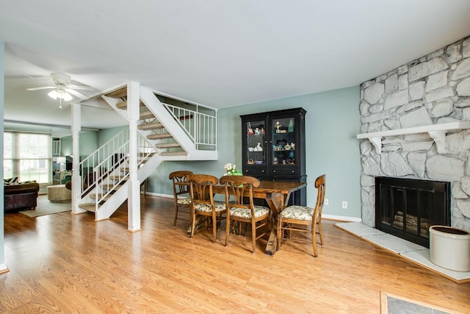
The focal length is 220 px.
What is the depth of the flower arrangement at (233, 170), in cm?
320.1
